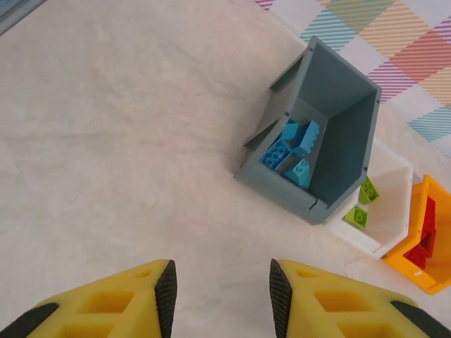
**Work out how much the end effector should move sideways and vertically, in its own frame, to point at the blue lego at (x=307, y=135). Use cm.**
14.9 centimetres right / 8.4 centimetres down

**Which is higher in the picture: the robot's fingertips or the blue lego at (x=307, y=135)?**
the blue lego at (x=307, y=135)

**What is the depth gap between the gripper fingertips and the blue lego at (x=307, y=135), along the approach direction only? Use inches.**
roughly 15.2 inches

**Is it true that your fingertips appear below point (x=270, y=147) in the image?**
yes

